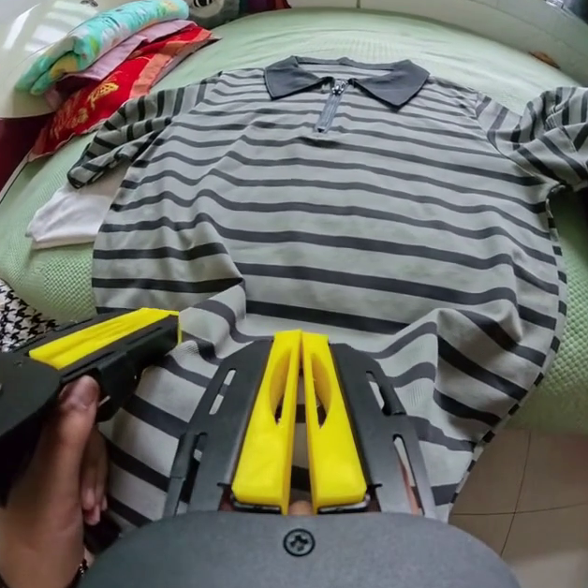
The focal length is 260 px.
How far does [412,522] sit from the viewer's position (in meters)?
0.037

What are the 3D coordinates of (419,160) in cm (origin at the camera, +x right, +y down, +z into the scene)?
(12.0, -13.7, 22.9)

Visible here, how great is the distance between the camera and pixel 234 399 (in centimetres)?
7.9

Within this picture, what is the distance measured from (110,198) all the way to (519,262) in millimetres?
434

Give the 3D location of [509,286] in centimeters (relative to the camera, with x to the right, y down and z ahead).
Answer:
(14.7, -1.2, 14.5)

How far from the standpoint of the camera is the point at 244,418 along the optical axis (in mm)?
72

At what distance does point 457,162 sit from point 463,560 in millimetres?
303

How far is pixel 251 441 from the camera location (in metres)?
0.065

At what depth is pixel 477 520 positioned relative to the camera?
1.123 feet

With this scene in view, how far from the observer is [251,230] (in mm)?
227

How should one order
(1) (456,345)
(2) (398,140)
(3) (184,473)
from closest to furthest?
(3) (184,473), (1) (456,345), (2) (398,140)

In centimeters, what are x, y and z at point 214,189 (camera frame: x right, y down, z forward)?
(-7.9, -10.6, 25.1)

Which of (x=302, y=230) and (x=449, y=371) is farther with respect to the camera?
(x=302, y=230)

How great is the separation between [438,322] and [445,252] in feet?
0.211

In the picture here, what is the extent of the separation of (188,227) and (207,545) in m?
0.246

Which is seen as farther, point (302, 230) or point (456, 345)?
point (302, 230)

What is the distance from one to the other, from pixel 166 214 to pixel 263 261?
0.124 m

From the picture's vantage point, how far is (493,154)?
0.703 ft

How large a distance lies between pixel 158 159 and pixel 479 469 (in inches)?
31.41

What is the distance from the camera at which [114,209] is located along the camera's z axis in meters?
0.273

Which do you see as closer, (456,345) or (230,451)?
(230,451)

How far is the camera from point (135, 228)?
0.253 metres

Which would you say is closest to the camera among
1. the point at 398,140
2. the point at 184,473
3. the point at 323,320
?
the point at 184,473
